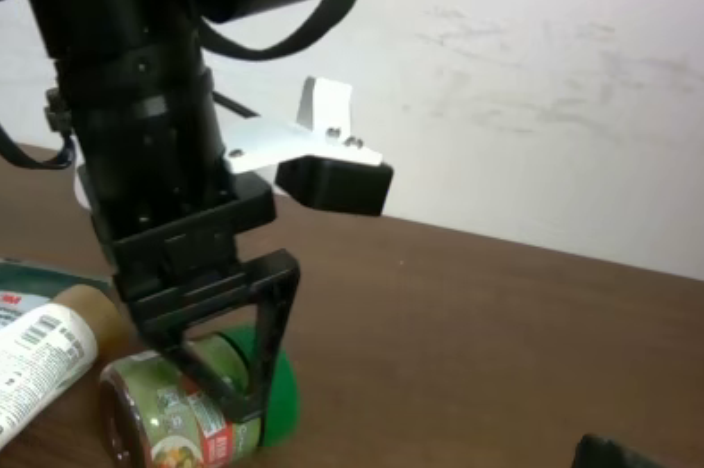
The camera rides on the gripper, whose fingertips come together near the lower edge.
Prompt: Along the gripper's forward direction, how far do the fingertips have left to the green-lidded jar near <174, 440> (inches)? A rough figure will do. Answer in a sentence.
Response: Only counting the approach direction, the green-lidded jar near <174, 440> is forward of the fingertip plane by 5 inches.

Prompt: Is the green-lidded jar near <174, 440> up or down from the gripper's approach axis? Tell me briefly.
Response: Move down.

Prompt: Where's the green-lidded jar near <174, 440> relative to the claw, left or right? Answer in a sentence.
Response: Relative to the gripper, the green-lidded jar near <174, 440> is on the left.

